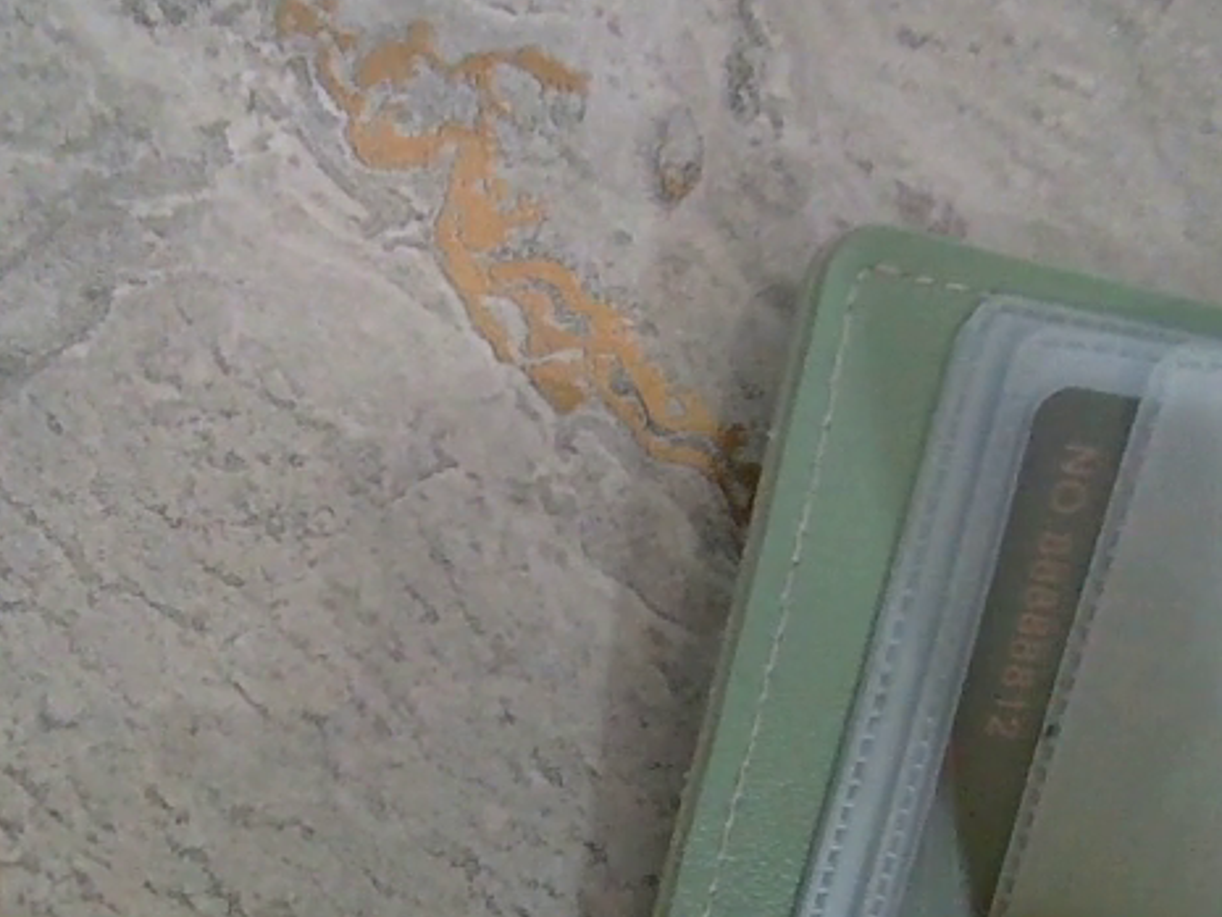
<question>what depth is the dark VIP card seen at (1081, 429) at
Give it in centimetres.</question>
<answer>Around 8.9cm</answer>
<question>How much does the dark VIP card seen at (1081, 429) measure along its longest side (centimetres)?</question>
<answer>Around 4.2cm</answer>
<question>Give me the depth of the card holder seen at (1168, 815). Give it in centimetres.</question>
<answer>Around 9.4cm</answer>
